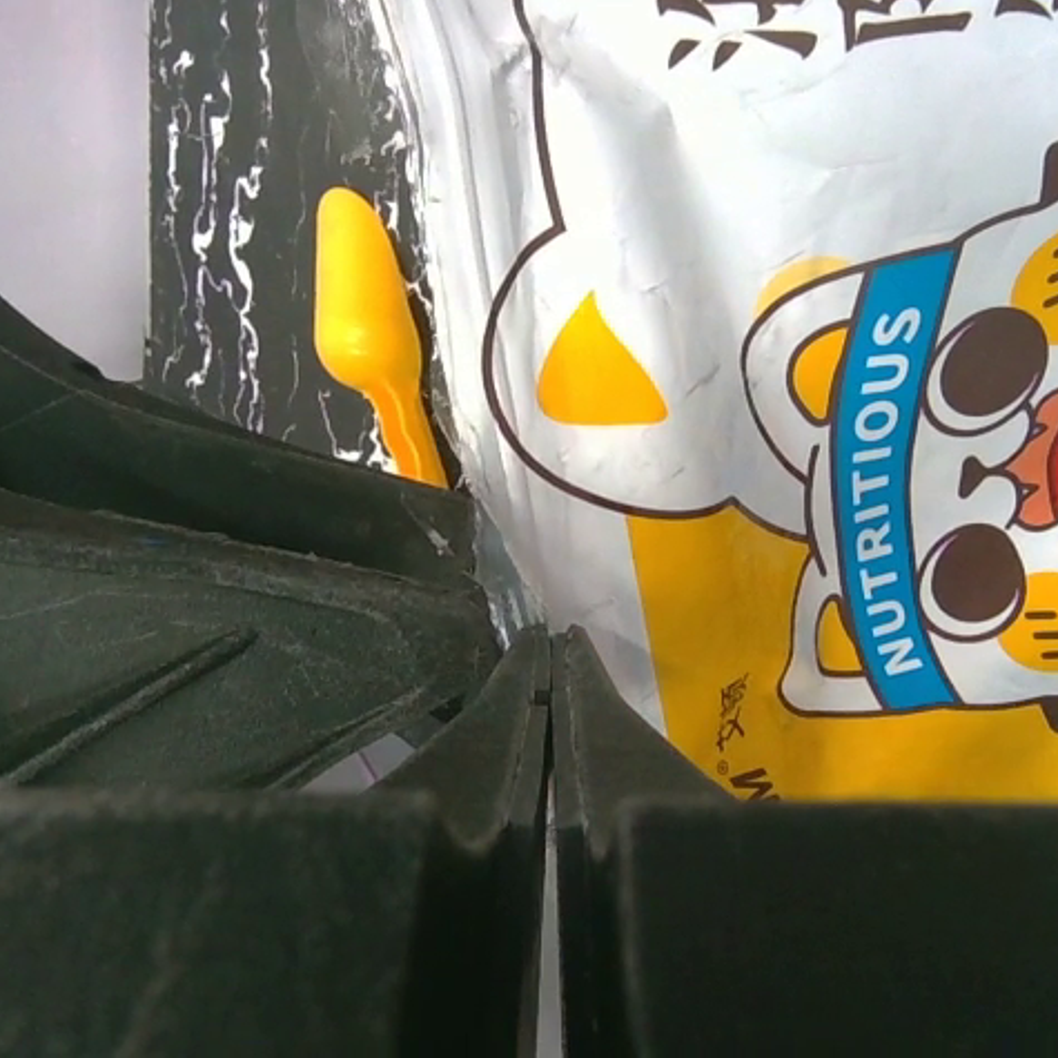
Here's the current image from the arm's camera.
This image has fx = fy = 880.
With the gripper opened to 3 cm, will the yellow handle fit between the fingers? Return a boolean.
false
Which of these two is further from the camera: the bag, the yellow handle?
the yellow handle
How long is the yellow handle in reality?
roughly 15 cm
